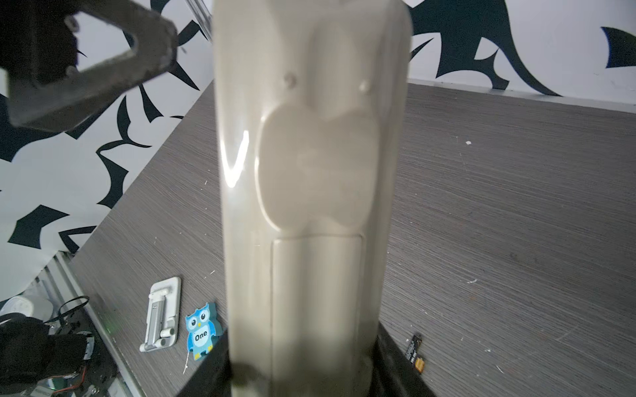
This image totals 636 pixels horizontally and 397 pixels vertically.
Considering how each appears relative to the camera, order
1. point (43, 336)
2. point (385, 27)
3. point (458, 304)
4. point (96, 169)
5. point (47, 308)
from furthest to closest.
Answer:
point (96, 169) → point (47, 308) → point (43, 336) → point (458, 304) → point (385, 27)

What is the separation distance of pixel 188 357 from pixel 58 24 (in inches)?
16.75

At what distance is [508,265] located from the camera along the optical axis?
0.943ft

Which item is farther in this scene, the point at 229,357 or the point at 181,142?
the point at 181,142

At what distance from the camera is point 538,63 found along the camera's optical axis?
358 mm

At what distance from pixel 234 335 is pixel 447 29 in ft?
1.74

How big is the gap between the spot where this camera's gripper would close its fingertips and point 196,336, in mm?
352

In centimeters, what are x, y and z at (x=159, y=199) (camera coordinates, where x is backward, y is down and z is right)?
(-55.8, -0.3, -35.9)

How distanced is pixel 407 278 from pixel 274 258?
0.32 meters

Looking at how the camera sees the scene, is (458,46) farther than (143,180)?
No

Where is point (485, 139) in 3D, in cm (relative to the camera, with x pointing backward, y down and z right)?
(-36.4, -9.4, 29.8)

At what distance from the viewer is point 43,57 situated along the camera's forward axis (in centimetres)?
9.3

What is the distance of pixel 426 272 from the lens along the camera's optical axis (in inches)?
12.29

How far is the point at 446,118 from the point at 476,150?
0.08m

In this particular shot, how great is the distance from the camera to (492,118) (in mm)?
375

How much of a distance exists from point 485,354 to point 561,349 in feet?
0.24

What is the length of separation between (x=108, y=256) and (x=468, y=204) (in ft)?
2.46

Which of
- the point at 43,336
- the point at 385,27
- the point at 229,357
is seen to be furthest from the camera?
the point at 43,336

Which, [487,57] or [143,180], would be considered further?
[143,180]

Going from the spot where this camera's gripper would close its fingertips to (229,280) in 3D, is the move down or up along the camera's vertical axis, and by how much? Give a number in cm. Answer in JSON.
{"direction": "up", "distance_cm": 3.0}

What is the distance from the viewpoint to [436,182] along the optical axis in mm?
360

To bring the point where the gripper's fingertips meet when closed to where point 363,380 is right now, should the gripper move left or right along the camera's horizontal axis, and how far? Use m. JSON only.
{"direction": "right", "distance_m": 0.021}

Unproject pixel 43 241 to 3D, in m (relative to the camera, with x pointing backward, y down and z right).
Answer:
(-0.572, 0.097, -0.671)

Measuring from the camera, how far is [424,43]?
1.396 ft

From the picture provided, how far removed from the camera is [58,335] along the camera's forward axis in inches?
15.36

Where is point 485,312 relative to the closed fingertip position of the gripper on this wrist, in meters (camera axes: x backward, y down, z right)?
(-0.181, 0.079, 0.227)

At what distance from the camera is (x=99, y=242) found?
1.849ft
